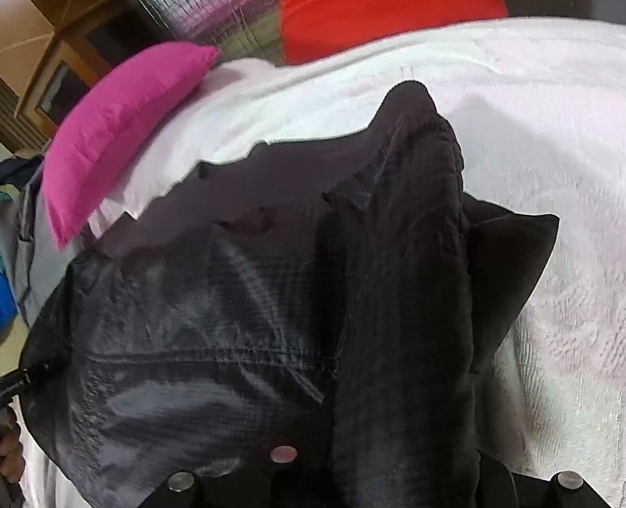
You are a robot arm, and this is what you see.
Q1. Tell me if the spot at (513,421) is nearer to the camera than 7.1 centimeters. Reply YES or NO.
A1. NO

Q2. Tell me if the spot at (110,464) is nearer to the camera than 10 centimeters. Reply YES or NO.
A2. NO

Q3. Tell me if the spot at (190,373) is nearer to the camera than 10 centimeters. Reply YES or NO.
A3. NO

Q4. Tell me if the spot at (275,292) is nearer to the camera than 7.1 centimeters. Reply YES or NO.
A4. NO

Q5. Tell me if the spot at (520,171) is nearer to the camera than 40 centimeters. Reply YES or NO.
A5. YES

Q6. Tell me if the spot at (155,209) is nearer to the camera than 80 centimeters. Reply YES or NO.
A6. YES

